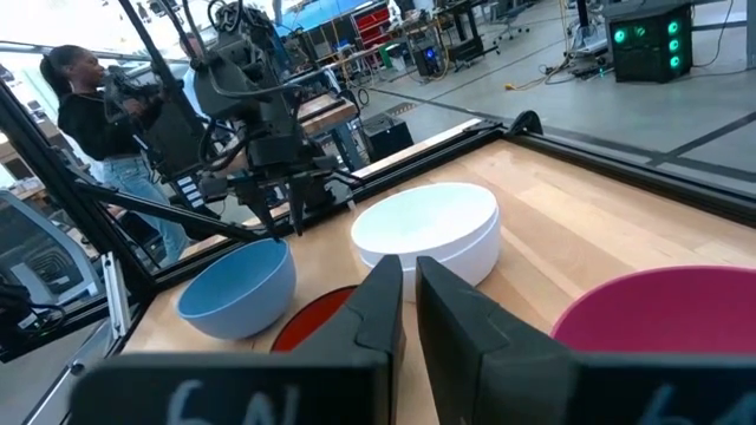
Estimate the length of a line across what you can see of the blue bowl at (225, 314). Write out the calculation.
Real size: about 12.9 cm
Edges: (191, 323), (293, 264)
Size in pixels = sqrt((293 - 191)^2 + (323 - 264)^2) = 118 px
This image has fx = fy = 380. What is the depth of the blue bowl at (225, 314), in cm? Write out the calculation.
Distance = focal length * real size / size in pixels = 380 * 12.9 / 118 = 41.5 cm
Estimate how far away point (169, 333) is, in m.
0.565
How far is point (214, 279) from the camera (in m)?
0.525
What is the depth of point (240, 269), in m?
0.539
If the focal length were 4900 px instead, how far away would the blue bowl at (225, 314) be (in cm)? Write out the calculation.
Distance = focal length * real size / size in pixels = 4900 * 12.9 / 118 = 535.7 cm
